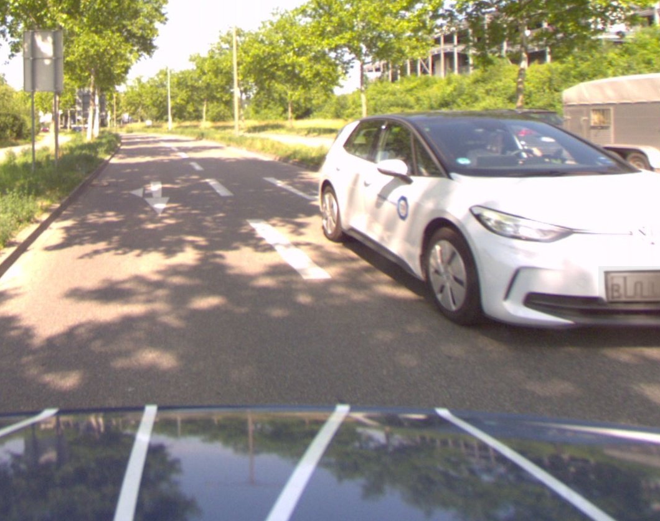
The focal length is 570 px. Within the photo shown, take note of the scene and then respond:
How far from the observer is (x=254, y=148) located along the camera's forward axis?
81.3 feet

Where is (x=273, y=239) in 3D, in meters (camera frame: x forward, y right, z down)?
(7.90, -0.78, -0.25)

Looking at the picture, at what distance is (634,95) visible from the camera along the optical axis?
1386cm

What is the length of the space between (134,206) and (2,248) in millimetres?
4978

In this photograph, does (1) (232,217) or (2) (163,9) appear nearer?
(1) (232,217)

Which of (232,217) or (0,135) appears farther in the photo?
(0,135)

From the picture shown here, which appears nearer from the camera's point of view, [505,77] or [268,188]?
[268,188]

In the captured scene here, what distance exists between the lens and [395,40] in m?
37.3

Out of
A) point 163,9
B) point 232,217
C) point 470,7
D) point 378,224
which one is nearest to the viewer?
point 378,224

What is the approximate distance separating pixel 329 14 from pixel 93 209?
30.1 m

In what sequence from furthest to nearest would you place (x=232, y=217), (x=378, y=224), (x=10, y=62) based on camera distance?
(x=10, y=62) > (x=232, y=217) > (x=378, y=224)

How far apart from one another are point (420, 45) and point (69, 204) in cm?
3502

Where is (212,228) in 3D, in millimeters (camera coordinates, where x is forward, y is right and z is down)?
(8539, -1748, -414)

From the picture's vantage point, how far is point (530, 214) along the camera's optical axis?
16.6 ft

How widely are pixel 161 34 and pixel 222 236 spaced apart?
3080 cm

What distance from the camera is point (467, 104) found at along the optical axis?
50772 millimetres

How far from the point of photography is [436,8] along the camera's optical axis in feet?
73.8

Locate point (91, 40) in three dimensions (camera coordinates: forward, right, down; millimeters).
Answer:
(28197, -12947, -11875)

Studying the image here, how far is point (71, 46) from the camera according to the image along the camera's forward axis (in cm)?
3131

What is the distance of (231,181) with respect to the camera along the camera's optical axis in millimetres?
14491

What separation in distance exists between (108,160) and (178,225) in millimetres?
13201

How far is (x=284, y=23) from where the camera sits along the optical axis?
4735 centimetres

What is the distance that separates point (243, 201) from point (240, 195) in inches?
41.0
